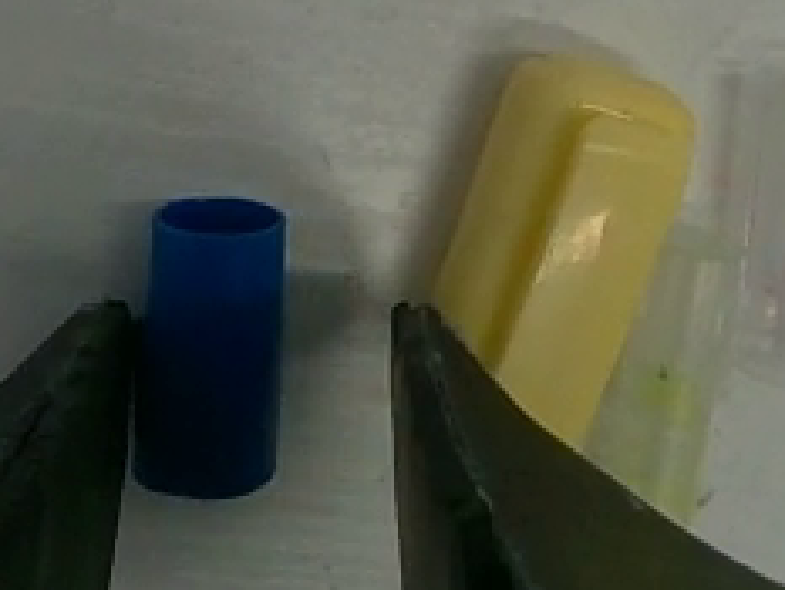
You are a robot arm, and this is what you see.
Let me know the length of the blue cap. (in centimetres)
3 centimetres.
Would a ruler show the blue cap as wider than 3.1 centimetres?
No.
